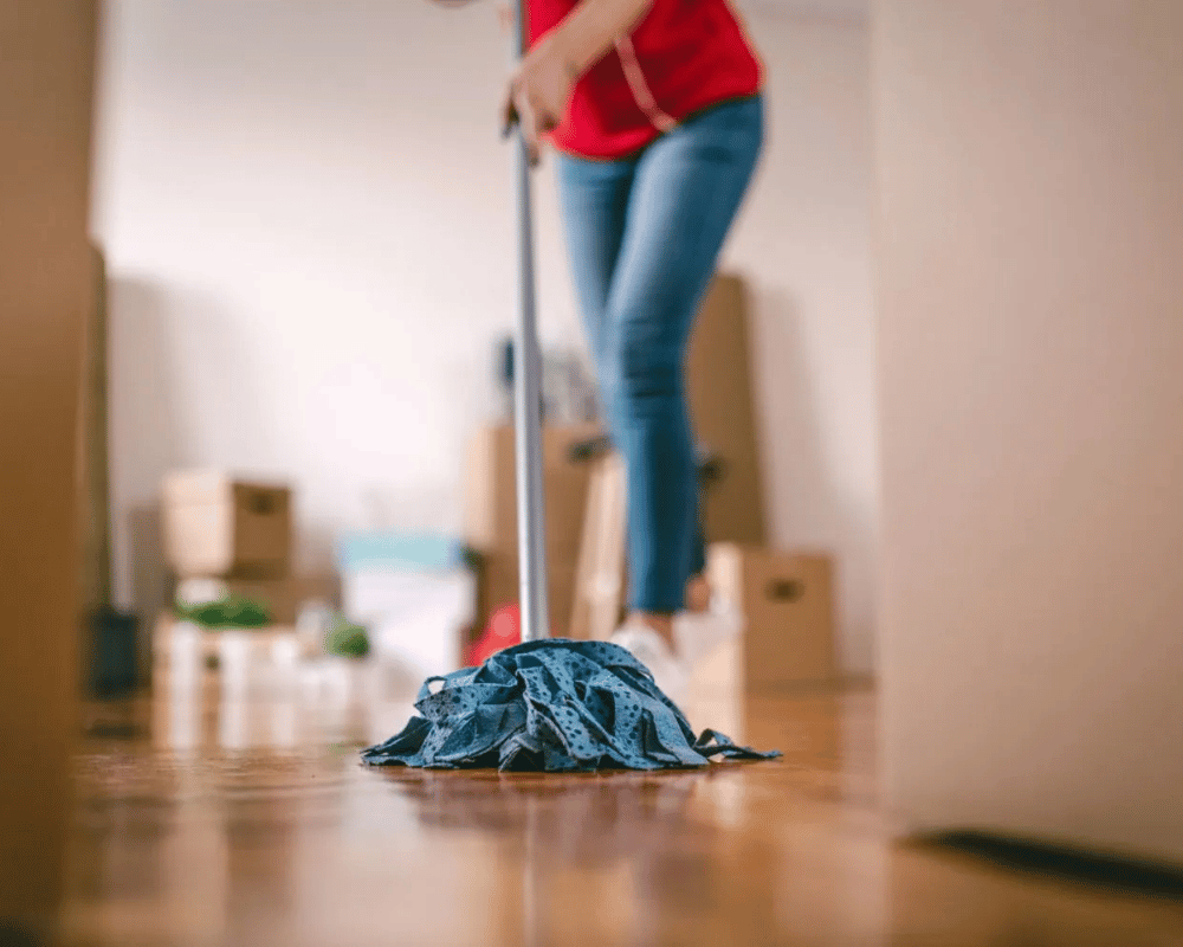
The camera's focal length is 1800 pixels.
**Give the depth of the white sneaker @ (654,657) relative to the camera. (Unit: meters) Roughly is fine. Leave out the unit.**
2.9

